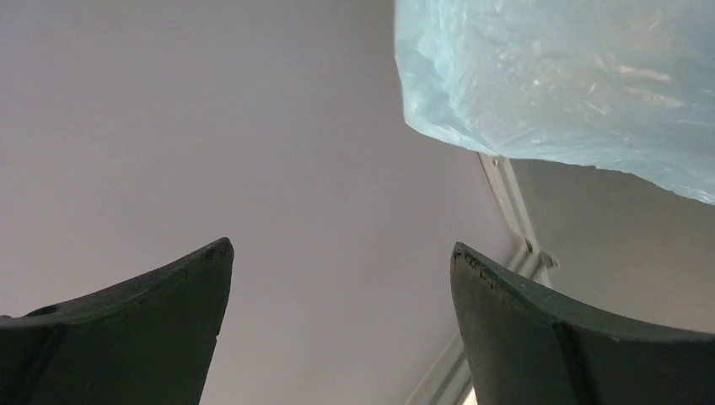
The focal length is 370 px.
(1) From where the camera sits, does point x=179, y=123 lie nearer than point x=410, y=353? True or false?
Solution: True
(2) For this image, determine the depth of point x=404, y=312. Report lengths in mm.
Solution: 394 mm
(3) I wonder if point x=397, y=247 is further away from the camera than point x=550, y=251. True or false?
Solution: False
(4) Give the depth of point x=39, y=159 relative to the camera. Report lengths in mm.
Solution: 195 mm
(5) How far away from the viewer does point x=238, y=184 sit? Report lengths in mm.
Solution: 266 mm
(6) Let me check the distance from point x=397, y=247 to point x=404, y=312. Report lengths in mm.
Solution: 74 mm
